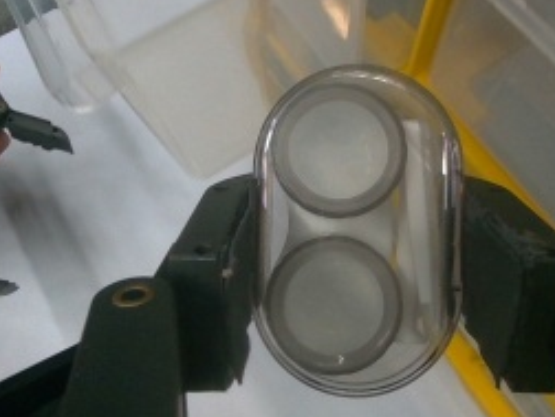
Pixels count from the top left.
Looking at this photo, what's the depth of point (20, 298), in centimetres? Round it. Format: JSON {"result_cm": 40}
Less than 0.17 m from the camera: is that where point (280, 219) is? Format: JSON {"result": true}
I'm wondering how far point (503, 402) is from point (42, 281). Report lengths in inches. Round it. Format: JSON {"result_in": 14}
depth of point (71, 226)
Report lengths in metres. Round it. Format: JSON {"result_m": 0.41}
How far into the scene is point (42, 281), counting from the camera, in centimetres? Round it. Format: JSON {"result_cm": 40}
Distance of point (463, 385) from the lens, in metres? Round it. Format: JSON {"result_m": 0.34}
